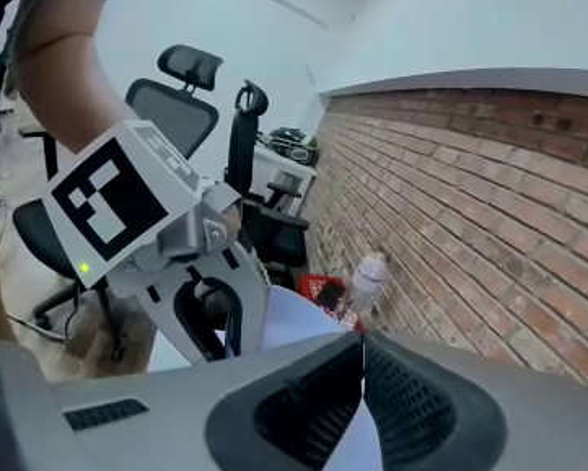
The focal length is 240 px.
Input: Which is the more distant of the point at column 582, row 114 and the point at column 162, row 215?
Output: The point at column 582, row 114
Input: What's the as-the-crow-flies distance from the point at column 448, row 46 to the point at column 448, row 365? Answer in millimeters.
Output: Roughly 974 mm
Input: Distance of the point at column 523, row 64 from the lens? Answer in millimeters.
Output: Roughly 318 mm
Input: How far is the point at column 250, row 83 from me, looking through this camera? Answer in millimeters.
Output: Roughly 1175 mm
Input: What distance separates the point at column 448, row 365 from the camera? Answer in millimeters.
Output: Roughly 69 mm
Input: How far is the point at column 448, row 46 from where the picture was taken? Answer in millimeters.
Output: Roughly 584 mm
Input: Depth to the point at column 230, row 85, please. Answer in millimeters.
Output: Roughly 2450 mm
